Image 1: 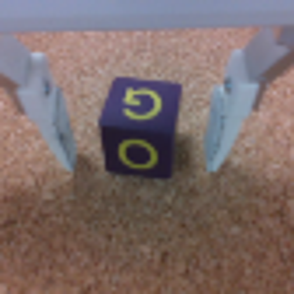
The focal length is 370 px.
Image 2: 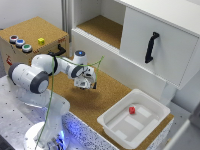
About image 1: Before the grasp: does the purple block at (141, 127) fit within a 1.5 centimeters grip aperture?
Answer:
No
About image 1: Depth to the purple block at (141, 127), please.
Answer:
16.3 centimeters
